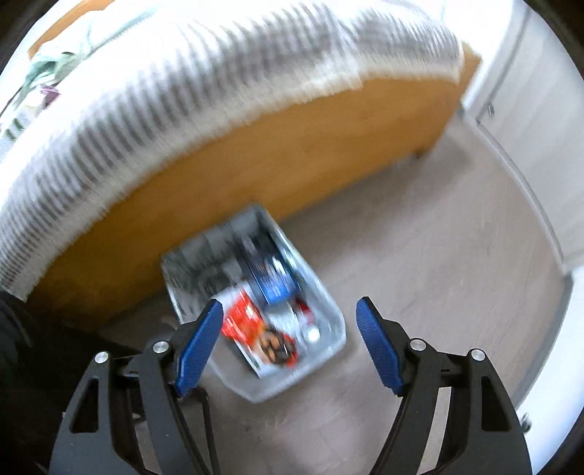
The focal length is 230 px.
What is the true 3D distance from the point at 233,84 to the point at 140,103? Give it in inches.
I'd say 3 inches.
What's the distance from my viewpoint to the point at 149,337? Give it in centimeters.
43 centimeters from the camera.
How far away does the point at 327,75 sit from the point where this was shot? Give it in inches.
Looks like 7 inches.
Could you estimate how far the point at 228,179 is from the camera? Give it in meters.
It's roughly 0.29 meters from the lens.
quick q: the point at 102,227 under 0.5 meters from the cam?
Yes
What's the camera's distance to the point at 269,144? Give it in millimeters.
About 272 millimeters.
